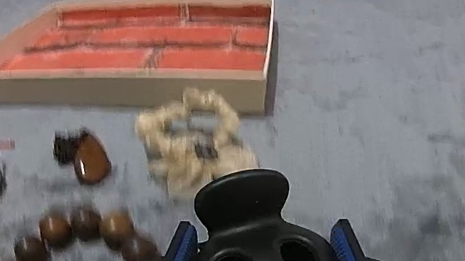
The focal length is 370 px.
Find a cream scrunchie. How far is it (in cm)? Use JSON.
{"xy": [175, 159], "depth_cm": 21.6}
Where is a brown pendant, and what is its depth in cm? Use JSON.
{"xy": [92, 165], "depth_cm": 22.5}
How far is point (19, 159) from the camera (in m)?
0.237
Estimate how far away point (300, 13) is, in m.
0.511
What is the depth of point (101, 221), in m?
0.185
